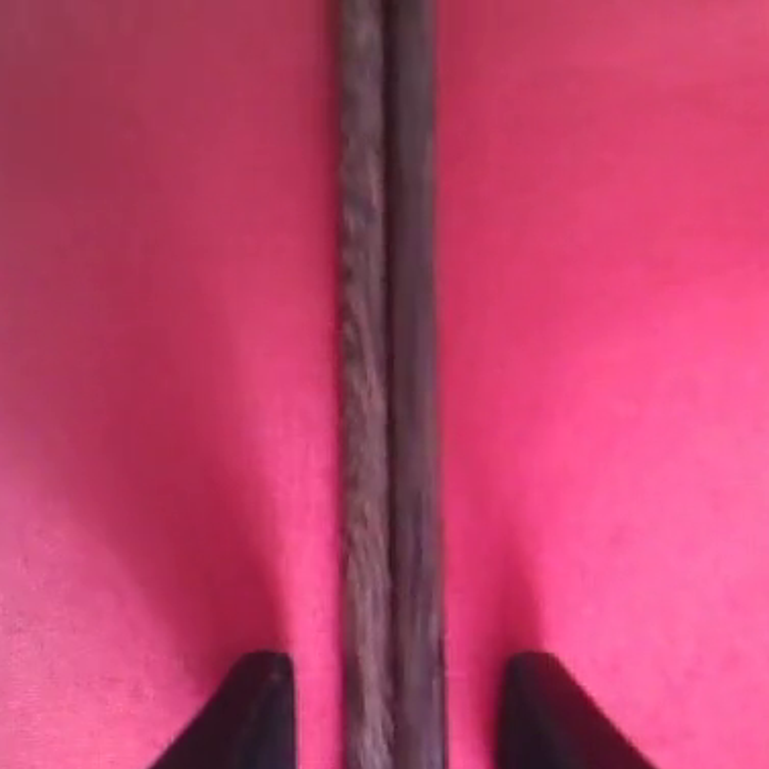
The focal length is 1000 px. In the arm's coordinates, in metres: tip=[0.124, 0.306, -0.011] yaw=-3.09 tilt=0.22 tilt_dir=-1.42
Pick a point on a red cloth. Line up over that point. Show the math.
Red cloth: pixel (747, 233)
Going straight down, the gripper lands at: (391, 705)
Offset right in the picture ≈ 0.041 m
Offset up in the picture ≈ 0.058 m
Picture right, in the arm's axes = (cos(yaw), sin(yaw)) = (cos(-3.09), sin(-3.09)) = (-0.999, -0.052)
Picture up, in the arm's axes = (-sin(yaw), cos(yaw)) = (0.052, -0.999)
Move = offset right * picture right + offset up * picture up = 0.041 * (-0.999, -0.052) + 0.058 * (0.052, -0.999) = (-0.038, -0.060) m
Goal = tip + move = (0.124, 0.306) + (-0.038, -0.060) = (0.086, 0.246) m
Length of the move = sqrt((-0.038)^2 + (-0.060)^2) = 0.071 m
Already lined up (within 0.02 m)? 0.071 >= 0.02, so no
